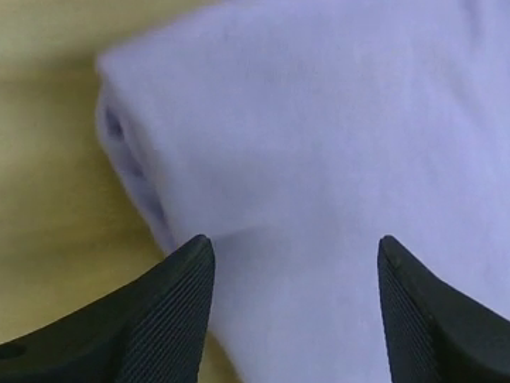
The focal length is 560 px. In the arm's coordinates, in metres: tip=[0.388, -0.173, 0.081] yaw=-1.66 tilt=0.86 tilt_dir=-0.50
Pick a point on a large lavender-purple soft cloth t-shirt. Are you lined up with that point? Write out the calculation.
Large lavender-purple soft cloth t-shirt: at (455, 88)
Spot straight below the gripper: (237, 218)
Offset right in the image ≈ 0.091 m
Offset up in the image ≈ 0.046 m
Image right, in the arm's axes = (cos(yaw), sin(yaw)) = (cos(-1.66), sin(-1.66)) = (-0.089, -0.996)
Image up, in the arm's axes = (-sin(yaw), cos(yaw)) = (0.996, -0.089)
Move = offset right * image right + offset up * image up = 0.091 * (-0.089, -0.996) + 0.046 * (0.996, -0.089) = (0.038, -0.095) m
Goal = tip + move = (0.388, -0.173) + (0.038, -0.095) = (0.426, -0.268) m
Length of the move = sqrt(0.038^2 + (-0.095)^2) = 0.102 m
Lined up (within 0.02 m)? 0.102 >= 0.02, so no
